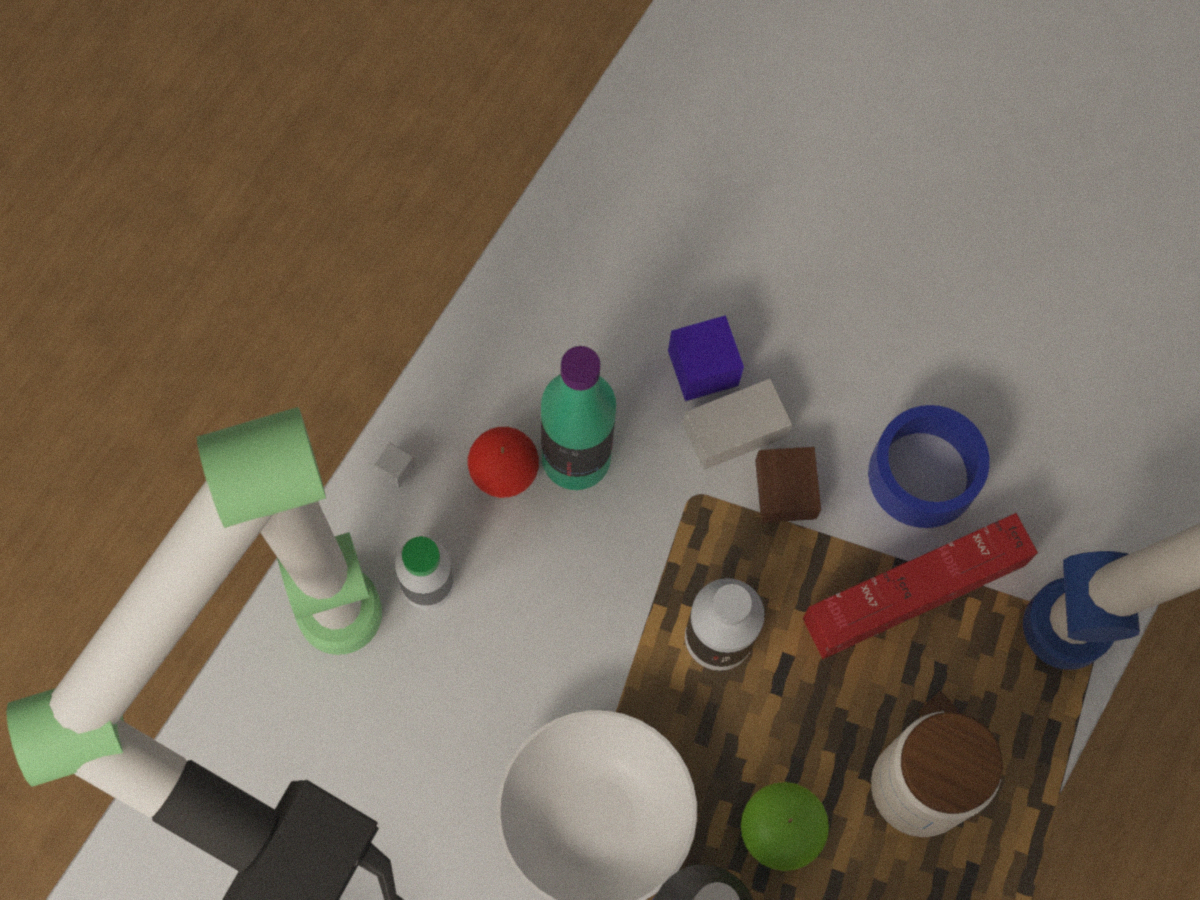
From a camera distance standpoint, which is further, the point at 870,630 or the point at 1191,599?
the point at 1191,599

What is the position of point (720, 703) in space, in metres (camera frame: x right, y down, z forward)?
(0.100, 0.210, 1.624)

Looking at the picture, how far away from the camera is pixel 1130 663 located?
2.492 m

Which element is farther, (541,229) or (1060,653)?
(541,229)

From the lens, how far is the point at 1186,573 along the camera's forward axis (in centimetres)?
140.9

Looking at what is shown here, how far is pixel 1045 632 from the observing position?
5.293 feet

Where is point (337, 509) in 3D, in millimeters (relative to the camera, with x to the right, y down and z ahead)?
(-223, 51, 1666)

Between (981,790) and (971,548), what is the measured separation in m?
0.233

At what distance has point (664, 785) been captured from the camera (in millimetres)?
1582

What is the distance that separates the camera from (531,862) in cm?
155.6

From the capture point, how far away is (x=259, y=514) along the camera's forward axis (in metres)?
1.077

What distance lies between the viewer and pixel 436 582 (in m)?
1.575

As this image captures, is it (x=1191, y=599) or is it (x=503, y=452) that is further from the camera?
(x=1191, y=599)

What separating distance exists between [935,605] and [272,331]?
1230 millimetres

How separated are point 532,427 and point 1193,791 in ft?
3.884

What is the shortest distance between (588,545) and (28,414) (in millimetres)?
1164

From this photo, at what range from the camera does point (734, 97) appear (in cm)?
179.5
